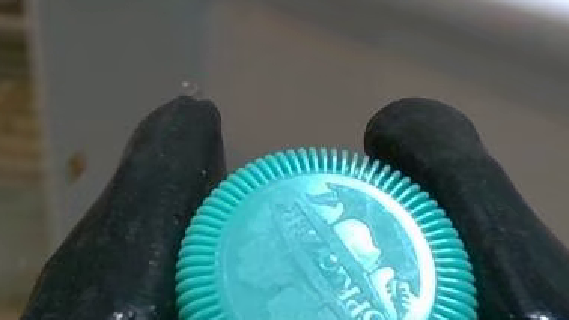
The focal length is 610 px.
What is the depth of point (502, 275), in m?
0.062
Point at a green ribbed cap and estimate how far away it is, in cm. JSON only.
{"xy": [325, 299], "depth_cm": 6.2}
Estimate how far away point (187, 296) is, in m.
0.062
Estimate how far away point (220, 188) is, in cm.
7.1
